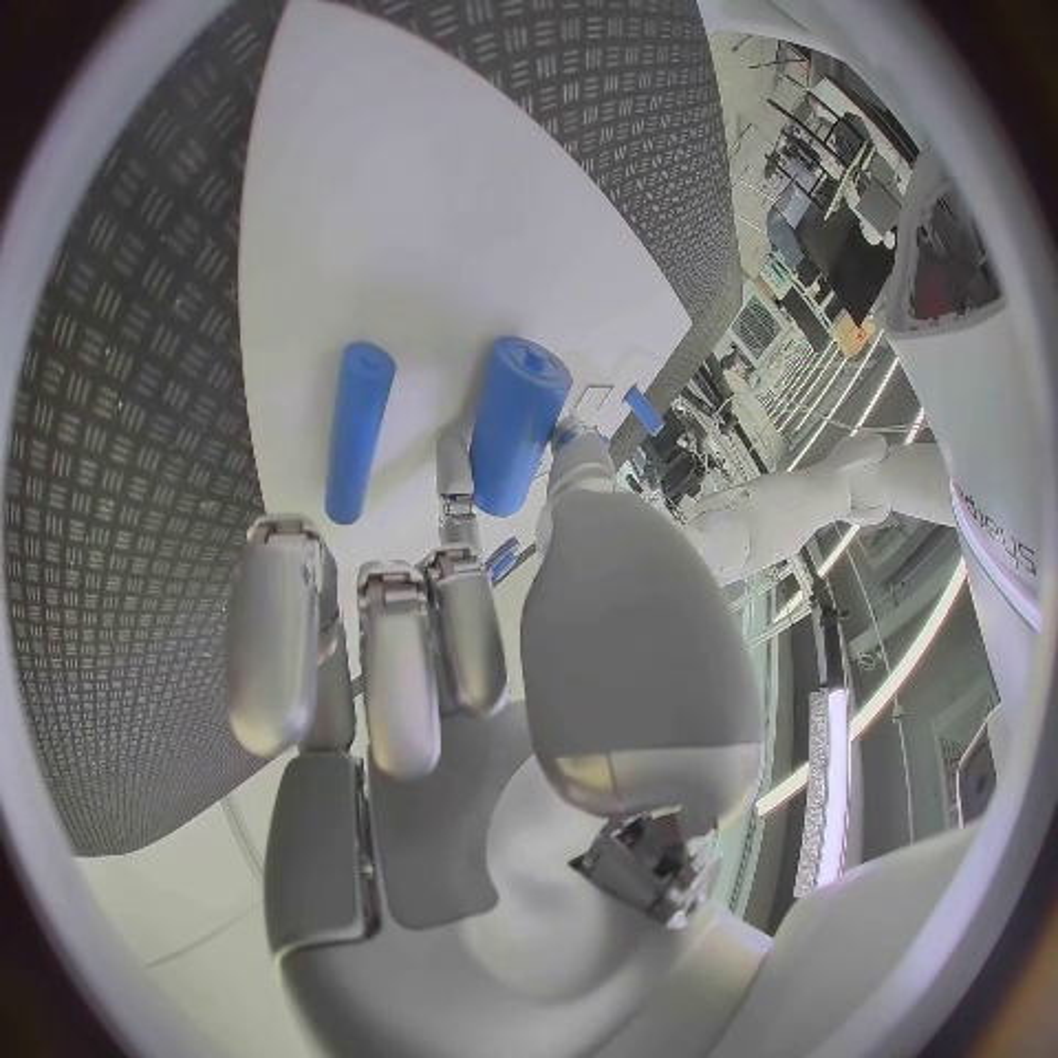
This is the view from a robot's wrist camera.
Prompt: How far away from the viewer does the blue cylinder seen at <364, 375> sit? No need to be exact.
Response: 6 cm

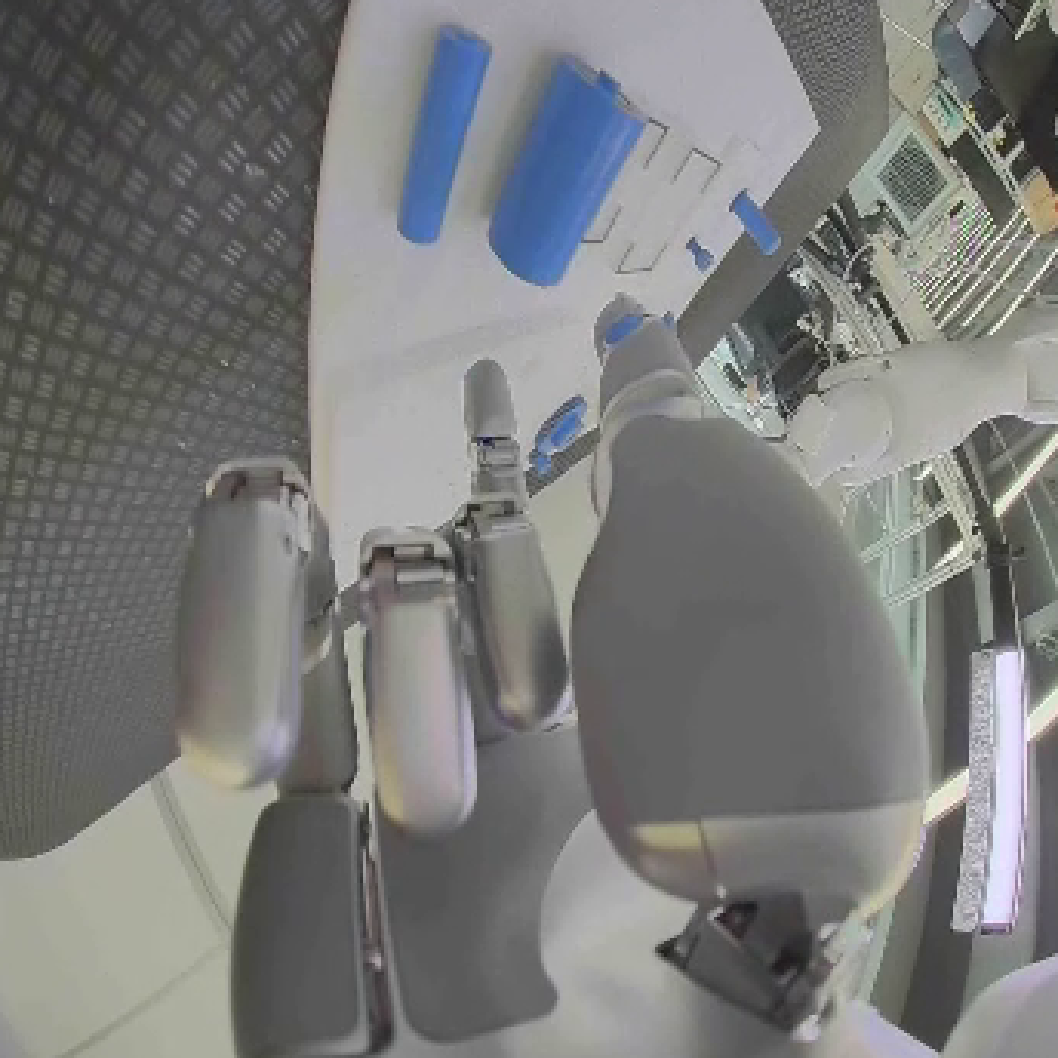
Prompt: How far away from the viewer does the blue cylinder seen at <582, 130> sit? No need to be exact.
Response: 11 cm

